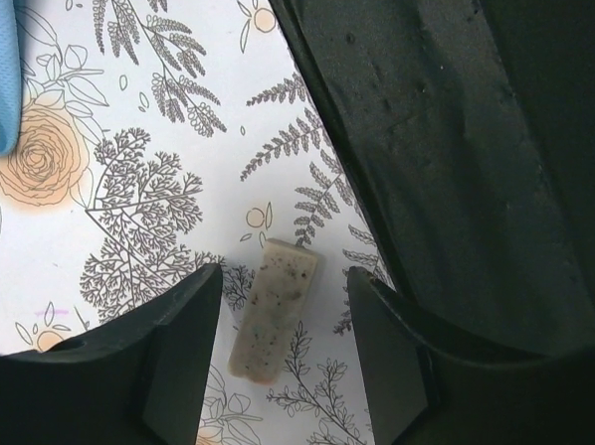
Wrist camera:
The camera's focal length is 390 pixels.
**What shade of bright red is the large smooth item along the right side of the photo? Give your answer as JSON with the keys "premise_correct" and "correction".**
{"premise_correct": false, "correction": "The large item along the right side is black or very dark, not bright red."}

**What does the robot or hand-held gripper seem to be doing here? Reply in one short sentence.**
It seems to be lining up its open fingers to pick up a small object from the surface.

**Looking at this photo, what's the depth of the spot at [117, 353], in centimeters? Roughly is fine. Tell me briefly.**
Approximately 7cm.

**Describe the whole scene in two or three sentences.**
Two dark gripper fingers reach in from the bottom of the view, on either side of a pale, speckled rectangular block. The block lies on a white surface printed with line-drawn leaves, ferns and peach-coloured flowers. A large black item covers much of the right side, and part of something blue shows at the upper left edge.

